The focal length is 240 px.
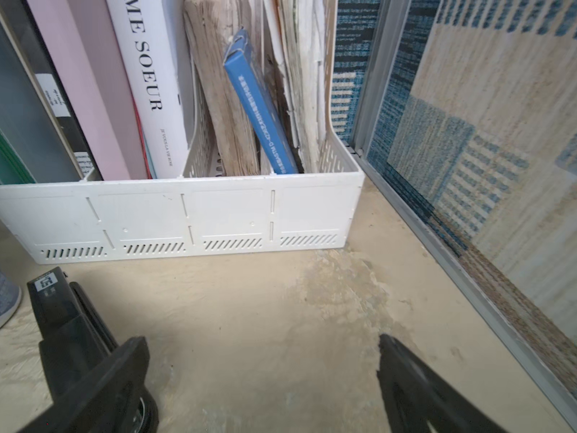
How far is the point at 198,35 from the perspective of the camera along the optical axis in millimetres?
244

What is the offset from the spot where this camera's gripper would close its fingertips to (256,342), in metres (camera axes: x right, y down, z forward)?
(-0.017, 0.047, 0.105)

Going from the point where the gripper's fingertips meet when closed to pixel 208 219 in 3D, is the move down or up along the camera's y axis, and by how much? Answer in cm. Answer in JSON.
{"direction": "up", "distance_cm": 4.7}

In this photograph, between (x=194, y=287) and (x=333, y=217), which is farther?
(x=333, y=217)

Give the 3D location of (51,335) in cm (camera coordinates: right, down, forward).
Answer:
(-14.7, 6.9, 13.5)

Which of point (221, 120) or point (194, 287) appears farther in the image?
point (221, 120)

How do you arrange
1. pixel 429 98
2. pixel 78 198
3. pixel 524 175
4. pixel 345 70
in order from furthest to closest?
pixel 345 70 > pixel 429 98 > pixel 524 175 > pixel 78 198

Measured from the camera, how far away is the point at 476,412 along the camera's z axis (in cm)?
6.7

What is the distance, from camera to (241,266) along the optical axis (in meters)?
0.254

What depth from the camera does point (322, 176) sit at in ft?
0.730

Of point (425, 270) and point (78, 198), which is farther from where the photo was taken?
point (425, 270)

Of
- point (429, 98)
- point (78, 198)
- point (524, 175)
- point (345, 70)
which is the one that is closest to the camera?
point (78, 198)

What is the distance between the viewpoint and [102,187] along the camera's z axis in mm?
188

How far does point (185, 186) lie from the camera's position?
202 millimetres

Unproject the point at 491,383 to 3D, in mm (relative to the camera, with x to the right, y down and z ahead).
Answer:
(150, 117, 202)

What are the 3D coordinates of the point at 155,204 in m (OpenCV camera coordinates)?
(-0.121, -0.010, 0.207)

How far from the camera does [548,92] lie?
247 millimetres

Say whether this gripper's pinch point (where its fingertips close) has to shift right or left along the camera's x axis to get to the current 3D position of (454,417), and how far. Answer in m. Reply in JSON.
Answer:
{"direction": "right", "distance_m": 0.051}

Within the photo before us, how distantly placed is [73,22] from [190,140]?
0.411 feet

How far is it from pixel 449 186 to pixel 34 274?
503 millimetres

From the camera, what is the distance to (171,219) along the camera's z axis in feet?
0.723

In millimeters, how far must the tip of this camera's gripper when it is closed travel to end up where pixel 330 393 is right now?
118

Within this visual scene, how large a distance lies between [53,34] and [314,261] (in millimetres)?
268

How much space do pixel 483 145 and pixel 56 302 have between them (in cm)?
43.9

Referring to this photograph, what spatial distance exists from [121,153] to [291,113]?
6.60 inches

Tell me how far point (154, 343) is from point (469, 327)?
27.2cm

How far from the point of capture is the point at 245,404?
16.9cm
